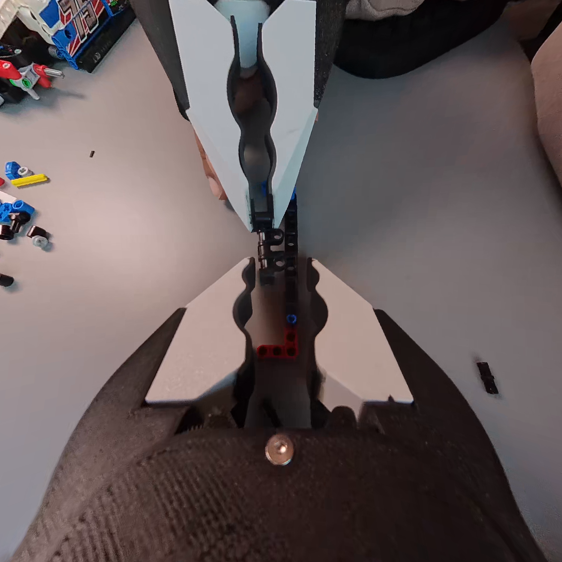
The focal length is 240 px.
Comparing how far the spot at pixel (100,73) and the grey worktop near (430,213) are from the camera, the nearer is the grey worktop near (430,213).
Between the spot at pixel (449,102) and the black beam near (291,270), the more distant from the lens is the spot at pixel (449,102).
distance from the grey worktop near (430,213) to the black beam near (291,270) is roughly 107 mm
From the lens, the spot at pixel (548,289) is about 149 mm away.
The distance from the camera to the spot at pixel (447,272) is 155 mm.
